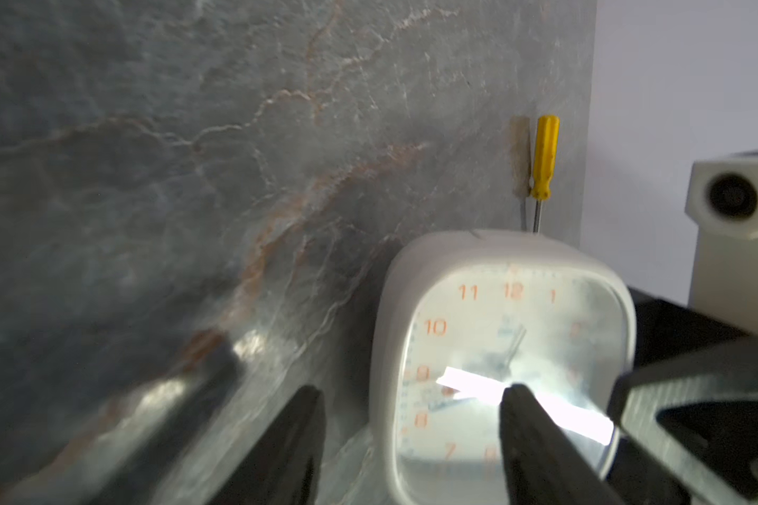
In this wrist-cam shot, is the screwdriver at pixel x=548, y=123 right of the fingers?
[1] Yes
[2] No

[1]

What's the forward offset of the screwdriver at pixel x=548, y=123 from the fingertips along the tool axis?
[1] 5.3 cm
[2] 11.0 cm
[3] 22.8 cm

[3]

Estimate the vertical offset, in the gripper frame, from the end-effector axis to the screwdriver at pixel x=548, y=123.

up 0.9 cm

